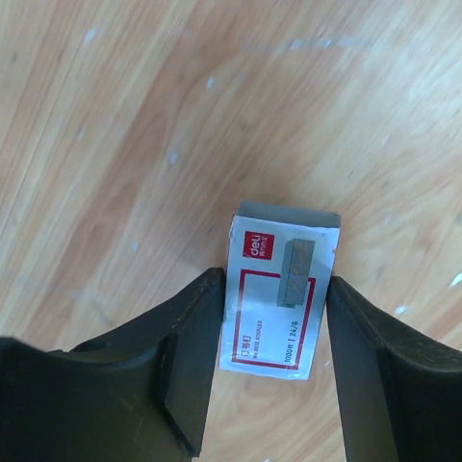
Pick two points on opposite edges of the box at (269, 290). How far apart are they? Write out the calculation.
Actual span ≈ 3.6 cm
Opposite edges: (227, 284), (325, 298)
Span in pixels = √((325 - 227)² + (298 - 284)²) = 99 px
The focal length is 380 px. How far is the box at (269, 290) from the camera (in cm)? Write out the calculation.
Distance = focal length × actual span / span in pixels = 380 × 3.6 / 99 = 13.8 cm
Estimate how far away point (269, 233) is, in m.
0.126
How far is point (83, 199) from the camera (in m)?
0.141
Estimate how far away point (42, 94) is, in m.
0.127
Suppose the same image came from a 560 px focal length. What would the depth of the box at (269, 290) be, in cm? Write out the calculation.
Distance = focal length × actual span / span in pixels = 560 × 3.6 / 99 = 20.4 cm
